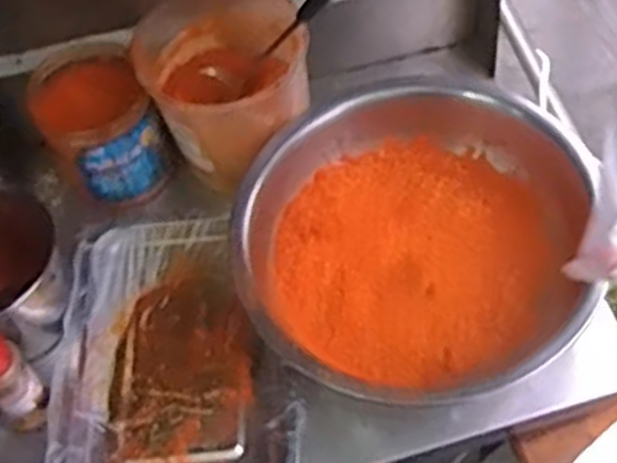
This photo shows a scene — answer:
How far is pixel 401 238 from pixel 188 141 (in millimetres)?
237

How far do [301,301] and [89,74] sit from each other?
344mm

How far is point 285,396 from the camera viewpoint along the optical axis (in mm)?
808

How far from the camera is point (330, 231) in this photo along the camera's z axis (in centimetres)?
89.5

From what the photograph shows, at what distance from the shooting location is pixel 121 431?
83.5 cm

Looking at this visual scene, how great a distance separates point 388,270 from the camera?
34.46 inches

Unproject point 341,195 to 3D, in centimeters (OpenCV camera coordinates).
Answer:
(3.6, -3.8, 90.8)

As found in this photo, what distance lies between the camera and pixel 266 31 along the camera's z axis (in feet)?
3.11

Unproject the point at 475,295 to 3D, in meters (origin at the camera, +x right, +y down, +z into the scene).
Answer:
(0.166, 0.063, 0.852)

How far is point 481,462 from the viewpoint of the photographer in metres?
0.99

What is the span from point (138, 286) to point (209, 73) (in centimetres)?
23.5

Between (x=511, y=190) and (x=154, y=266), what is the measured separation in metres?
0.38

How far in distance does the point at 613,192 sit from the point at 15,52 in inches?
27.15

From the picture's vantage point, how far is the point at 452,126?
0.92m

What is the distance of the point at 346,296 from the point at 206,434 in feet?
0.60

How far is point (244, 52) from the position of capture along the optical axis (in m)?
0.95

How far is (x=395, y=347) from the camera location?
83.5 centimetres

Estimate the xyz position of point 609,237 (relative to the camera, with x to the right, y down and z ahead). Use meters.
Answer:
(0.155, 0.003, 0.437)
